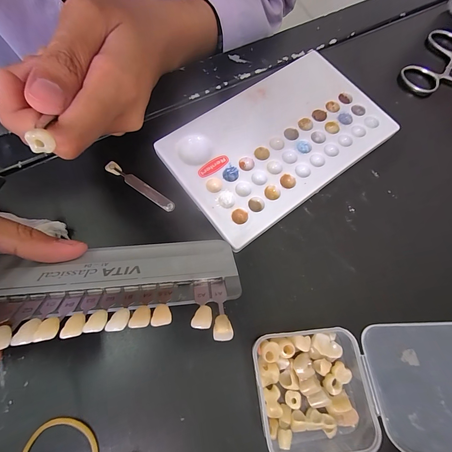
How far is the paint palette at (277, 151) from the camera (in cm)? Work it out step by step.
Opposite edges: (193, 201), (353, 83)
Physical size ≈ 14.4 cm
Apparent size = sqrt((353 - 193)^2 + (201 - 83)^2) = 199 px
Focal length ≈ 250 px
Distance = focal length * physical size / apparent size = 250 * 14.4 / 199 = 18.1 cm
